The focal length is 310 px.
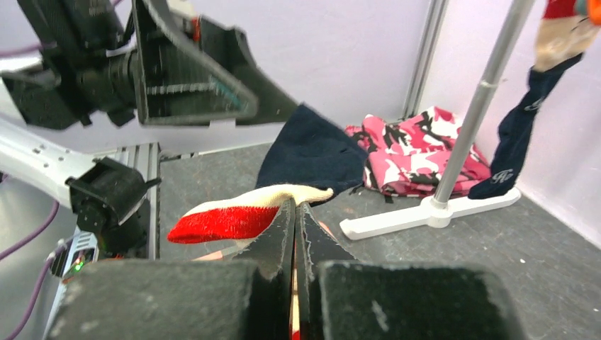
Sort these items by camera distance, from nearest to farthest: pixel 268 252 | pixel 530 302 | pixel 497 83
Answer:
pixel 268 252 < pixel 497 83 < pixel 530 302

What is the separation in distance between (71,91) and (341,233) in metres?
0.422

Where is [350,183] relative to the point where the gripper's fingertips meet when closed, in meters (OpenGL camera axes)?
(0.034, 0.009, -0.043)

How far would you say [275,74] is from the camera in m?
0.744

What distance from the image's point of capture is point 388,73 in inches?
33.47

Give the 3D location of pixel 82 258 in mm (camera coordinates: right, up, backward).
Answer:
(-332, -134, -465)

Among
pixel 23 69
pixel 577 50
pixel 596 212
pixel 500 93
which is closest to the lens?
pixel 577 50

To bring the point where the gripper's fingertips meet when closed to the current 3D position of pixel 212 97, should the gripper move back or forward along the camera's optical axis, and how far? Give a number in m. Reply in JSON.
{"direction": "forward", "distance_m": 0.064}

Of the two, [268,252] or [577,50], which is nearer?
[268,252]

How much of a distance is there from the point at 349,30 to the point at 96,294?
0.807 meters

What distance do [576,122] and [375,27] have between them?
462 mm

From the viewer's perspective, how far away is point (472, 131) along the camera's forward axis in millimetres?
449

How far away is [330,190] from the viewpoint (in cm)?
17.0

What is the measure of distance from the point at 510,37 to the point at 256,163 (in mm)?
497

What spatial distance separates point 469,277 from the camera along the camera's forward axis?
33 mm

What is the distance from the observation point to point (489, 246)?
1.689 feet

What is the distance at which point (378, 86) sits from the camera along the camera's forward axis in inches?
33.98

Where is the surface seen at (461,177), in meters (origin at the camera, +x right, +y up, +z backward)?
(0.323, -0.013, -0.607)

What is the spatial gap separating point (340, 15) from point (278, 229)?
72.8 cm

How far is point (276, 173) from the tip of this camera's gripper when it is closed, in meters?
0.070

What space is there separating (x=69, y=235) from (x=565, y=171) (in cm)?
89.9

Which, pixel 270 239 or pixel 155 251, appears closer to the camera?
pixel 270 239

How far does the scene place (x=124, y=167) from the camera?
434 mm

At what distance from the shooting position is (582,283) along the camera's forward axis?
0.463 meters

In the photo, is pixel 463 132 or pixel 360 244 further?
pixel 360 244

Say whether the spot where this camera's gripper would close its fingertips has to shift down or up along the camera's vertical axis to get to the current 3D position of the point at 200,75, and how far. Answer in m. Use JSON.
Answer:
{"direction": "up", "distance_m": 0.084}

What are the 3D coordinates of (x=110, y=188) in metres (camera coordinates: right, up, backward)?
(-0.248, -0.023, -0.402)
